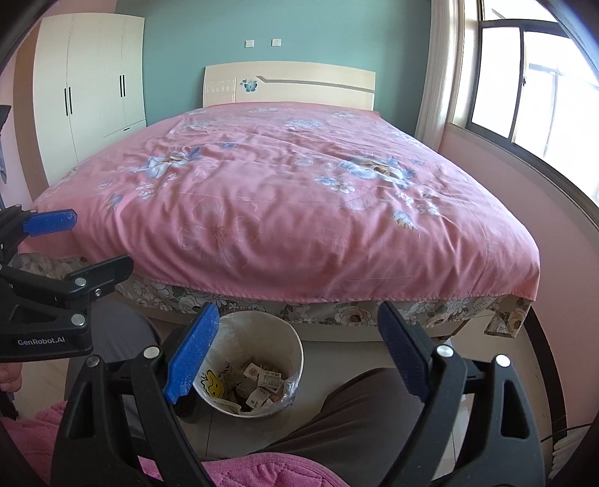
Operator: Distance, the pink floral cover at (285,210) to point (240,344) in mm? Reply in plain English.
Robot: Straight line: 395 millimeters.
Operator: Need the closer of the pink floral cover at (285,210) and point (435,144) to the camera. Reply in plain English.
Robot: The pink floral cover at (285,210) sits closer.
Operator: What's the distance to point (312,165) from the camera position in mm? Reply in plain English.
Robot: 554 millimeters or so.
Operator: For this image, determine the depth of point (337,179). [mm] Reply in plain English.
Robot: That's 475 millimeters.
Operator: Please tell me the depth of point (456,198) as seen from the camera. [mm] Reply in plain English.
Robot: Estimated at 496 millimeters.
